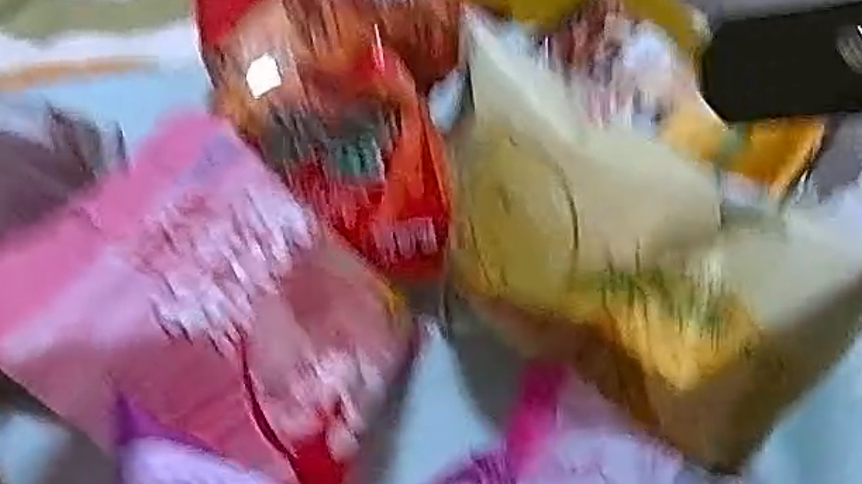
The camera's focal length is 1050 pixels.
Question: Please work out how wide the pink packet at [188, 289] is. Tell me briefly.
Answer: The width of the pink packet at [188, 289] is 105 mm.

Question: I want to know how far the pink packet at [188, 289] is from the cream-yellow packet at [704, 308]. Tell me briefly.
Answer: The pink packet at [188, 289] and the cream-yellow packet at [704, 308] are 120 mm apart.

Question: Camera distance of the pink packet at [188, 289]? Tell me briefly.
Answer: The range from the camera to the pink packet at [188, 289] is 243 mm.

